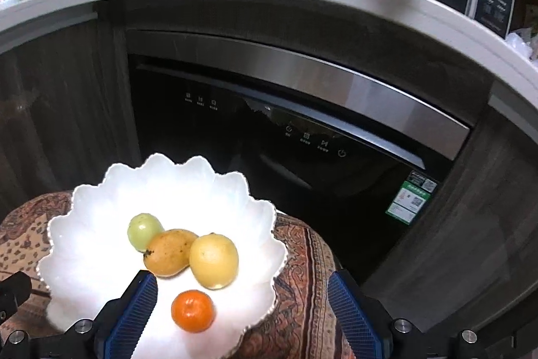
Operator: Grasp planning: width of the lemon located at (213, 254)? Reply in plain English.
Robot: About 2.2 inches across.
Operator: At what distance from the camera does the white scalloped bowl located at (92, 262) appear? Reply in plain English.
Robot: Depth: 11.4 inches.
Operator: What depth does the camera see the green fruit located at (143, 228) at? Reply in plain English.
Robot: About 11.8 inches.
